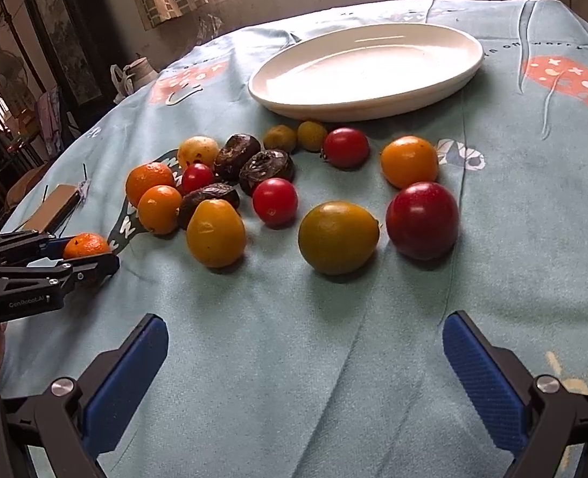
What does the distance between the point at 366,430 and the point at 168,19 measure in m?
1.414

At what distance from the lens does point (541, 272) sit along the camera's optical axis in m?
0.127

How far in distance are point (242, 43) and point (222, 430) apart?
2.328 ft

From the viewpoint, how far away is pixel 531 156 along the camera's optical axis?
17.3cm

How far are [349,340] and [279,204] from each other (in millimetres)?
96

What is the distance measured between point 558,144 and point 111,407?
0.899ft

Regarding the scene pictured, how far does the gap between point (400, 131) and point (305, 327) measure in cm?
17.1

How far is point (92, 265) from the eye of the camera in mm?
218

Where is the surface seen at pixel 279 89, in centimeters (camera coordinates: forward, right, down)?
(35.1, -1.8, -17.0)

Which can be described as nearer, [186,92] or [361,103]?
[361,103]

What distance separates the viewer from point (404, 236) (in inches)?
6.10

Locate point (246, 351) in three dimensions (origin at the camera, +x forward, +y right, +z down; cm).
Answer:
(16.2, -2.5, 5.8)

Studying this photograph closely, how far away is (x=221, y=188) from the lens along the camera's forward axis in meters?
0.231

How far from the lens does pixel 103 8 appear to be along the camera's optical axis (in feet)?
3.925

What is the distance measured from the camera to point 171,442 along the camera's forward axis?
134mm

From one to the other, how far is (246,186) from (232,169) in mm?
30

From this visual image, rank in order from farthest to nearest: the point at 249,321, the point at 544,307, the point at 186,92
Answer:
the point at 186,92, the point at 249,321, the point at 544,307

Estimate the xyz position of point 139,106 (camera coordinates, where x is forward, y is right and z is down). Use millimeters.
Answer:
(499, -273, -226)

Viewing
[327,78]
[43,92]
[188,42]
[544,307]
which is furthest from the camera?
[43,92]

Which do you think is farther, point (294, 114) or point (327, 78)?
point (327, 78)

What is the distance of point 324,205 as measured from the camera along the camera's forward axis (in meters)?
0.171

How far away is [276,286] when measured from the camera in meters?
0.184

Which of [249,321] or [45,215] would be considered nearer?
[249,321]
